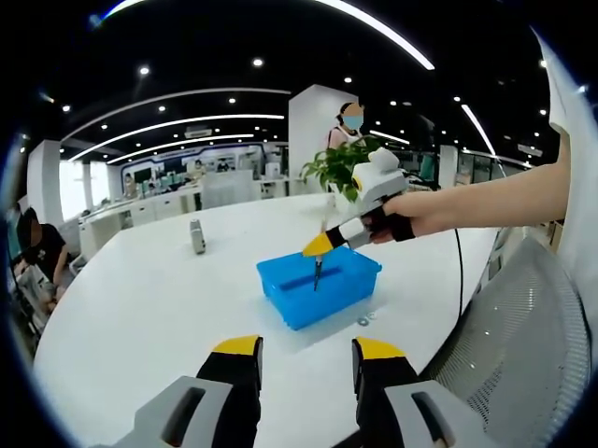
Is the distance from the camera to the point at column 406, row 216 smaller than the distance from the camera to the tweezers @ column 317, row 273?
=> Yep.
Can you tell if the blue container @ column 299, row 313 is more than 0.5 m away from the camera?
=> Nope.
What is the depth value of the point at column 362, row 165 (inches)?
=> ~10.6 in.
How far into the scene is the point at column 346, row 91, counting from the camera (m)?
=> ~2.847 m.
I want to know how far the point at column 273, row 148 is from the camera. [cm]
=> ~466.3 cm.
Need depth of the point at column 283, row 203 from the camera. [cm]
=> ~104.1 cm.
